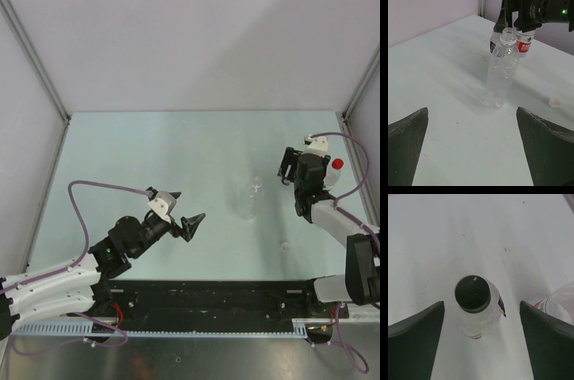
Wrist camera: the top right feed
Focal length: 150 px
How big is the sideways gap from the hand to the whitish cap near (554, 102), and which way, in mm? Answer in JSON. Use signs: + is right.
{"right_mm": 229}
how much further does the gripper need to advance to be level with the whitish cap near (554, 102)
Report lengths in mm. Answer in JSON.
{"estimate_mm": 169}
